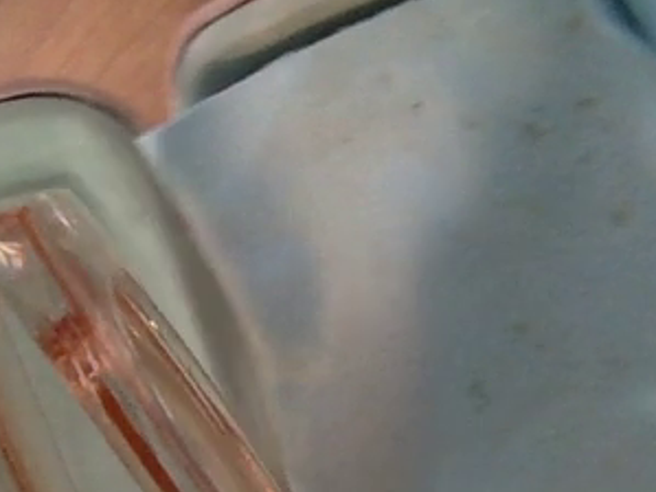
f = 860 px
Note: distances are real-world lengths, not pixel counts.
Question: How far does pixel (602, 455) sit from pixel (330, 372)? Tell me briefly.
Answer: Around 3.4 centimetres.

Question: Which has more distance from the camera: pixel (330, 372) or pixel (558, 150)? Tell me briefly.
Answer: Pixel (330, 372) lies farther out.

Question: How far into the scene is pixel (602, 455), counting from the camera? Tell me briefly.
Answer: Roughly 8.3 centimetres.

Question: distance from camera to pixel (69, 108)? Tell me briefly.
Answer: I'd estimate 9.0 centimetres.

